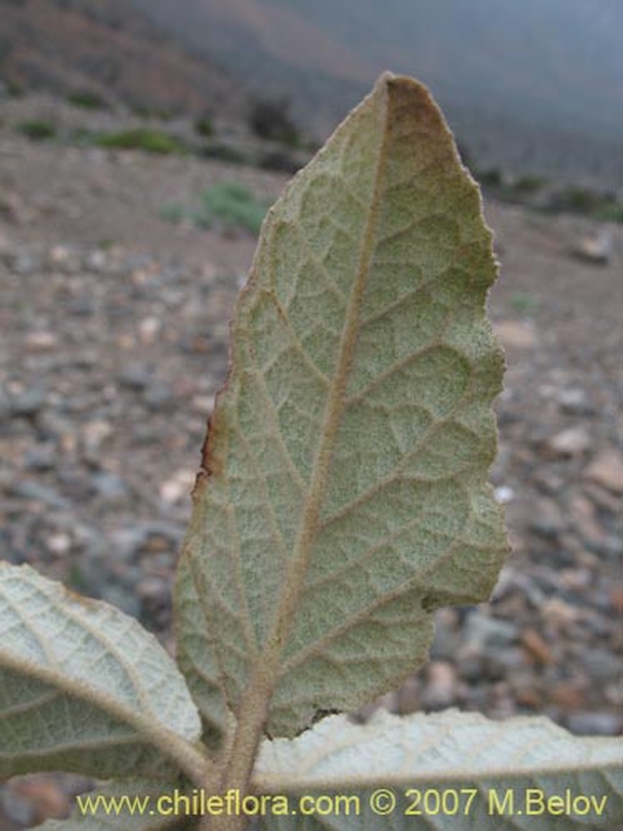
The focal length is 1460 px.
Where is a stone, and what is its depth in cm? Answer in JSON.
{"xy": [489, 630], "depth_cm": 125.0}
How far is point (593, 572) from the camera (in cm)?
141.4
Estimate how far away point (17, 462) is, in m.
1.491
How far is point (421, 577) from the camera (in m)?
0.490
